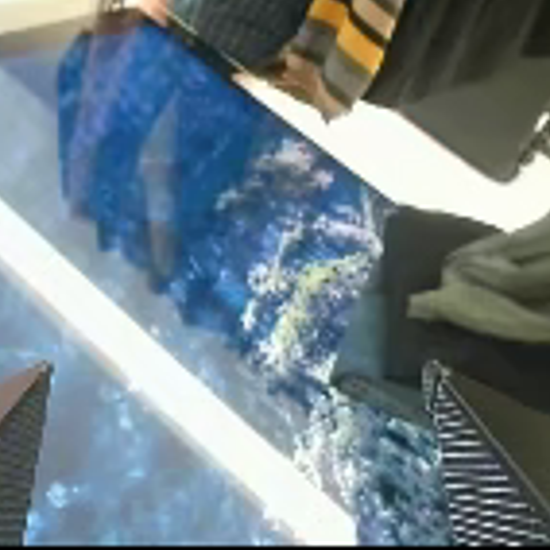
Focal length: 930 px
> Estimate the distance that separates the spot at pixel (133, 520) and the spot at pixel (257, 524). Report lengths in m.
0.093 meters.
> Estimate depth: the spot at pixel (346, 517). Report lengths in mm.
726 millimeters.
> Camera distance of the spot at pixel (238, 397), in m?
0.775 meters.
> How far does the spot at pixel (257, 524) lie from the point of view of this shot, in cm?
69.3 centimeters.
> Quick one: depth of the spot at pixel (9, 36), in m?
1.036 meters.
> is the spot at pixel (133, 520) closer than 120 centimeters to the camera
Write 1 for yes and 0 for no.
1
